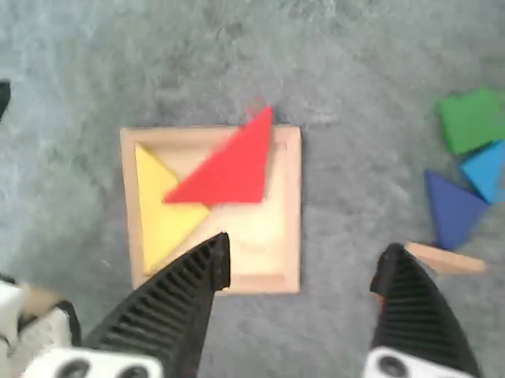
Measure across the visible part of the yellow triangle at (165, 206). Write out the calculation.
Actual span ≈ 4.3 cm
Endpoints: (139, 209), (199, 204)
Apparent span = √((199 − 139)² + (209 − 204)²) = 60 px
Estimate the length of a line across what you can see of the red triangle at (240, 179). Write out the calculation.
Actual span ≈ 4.8 cm
Endpoints: (213, 150), (261, 201)
Apparent span = √((261 − 213)² + (201 − 150)²) = 70 px
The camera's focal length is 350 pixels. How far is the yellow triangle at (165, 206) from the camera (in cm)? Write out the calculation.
Distance from the camera = focal length × actual span / apparent span = 350 × 4.3 / 60 = 25.1 cm
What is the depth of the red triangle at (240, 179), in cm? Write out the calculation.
Distance from the camera = focal length × actual span / apparent span = 350 × 4.8 / 70 = 24.0 cm
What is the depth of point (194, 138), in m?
0.242
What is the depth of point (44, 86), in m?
0.246
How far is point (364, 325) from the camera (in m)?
0.269
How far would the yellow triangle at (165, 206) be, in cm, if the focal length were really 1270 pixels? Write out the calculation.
Distance from the camera = focal length × actual span / apparent span = 1270 × 4.3 / 60 = 91.0 cm
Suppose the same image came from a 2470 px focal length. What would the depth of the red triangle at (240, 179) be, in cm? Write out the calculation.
Distance from the camera = focal length × actual span / apparent span = 2470 × 4.8 / 70 = 169.4 cm
